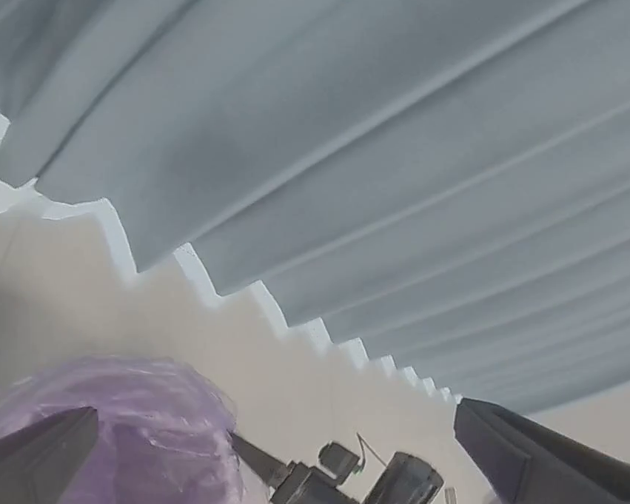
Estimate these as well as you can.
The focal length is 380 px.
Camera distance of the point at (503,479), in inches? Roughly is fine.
3
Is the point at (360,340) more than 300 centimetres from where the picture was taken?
No
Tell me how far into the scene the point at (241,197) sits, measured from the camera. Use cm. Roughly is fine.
47
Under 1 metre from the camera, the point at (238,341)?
Yes
